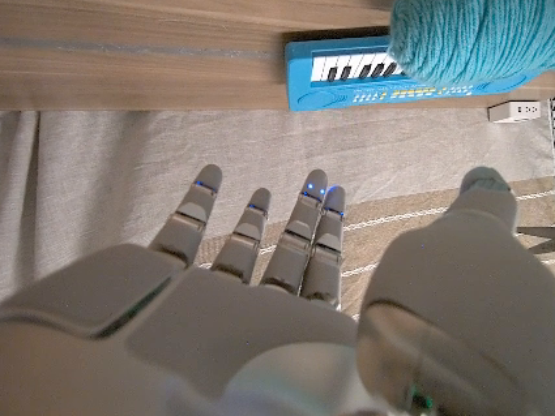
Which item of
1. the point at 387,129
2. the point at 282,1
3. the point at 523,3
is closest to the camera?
the point at 523,3

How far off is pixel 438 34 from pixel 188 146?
0.524m

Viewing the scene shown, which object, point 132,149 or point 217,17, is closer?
point 217,17

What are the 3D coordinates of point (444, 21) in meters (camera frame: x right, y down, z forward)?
(0.142, -0.146, 0.232)

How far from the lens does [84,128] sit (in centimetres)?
63.0

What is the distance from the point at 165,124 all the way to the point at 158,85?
14.2cm

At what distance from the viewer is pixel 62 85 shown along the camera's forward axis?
1.601 feet

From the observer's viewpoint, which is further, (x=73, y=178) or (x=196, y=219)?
(x=73, y=178)

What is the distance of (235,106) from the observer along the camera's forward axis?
647mm

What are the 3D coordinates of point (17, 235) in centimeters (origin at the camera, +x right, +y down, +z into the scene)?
(-45.4, 4.7, 58.8)

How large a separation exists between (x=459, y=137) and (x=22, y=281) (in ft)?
3.542

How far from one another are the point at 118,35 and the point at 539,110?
1200mm

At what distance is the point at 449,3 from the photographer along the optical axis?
0.226m

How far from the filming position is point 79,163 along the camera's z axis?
0.627m

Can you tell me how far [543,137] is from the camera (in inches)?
35.20

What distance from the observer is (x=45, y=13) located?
0.321 metres

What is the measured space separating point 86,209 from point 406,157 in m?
0.760

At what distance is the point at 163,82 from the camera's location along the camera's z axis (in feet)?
1.658

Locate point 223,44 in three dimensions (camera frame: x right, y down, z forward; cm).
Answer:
(-6.4, -19.3, 39.3)

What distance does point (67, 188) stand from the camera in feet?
2.029

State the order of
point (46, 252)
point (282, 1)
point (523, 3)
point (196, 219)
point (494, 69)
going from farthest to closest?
1. point (46, 252)
2. point (282, 1)
3. point (494, 69)
4. point (523, 3)
5. point (196, 219)

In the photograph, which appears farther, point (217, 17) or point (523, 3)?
point (217, 17)

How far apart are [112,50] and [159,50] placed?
0.173ft
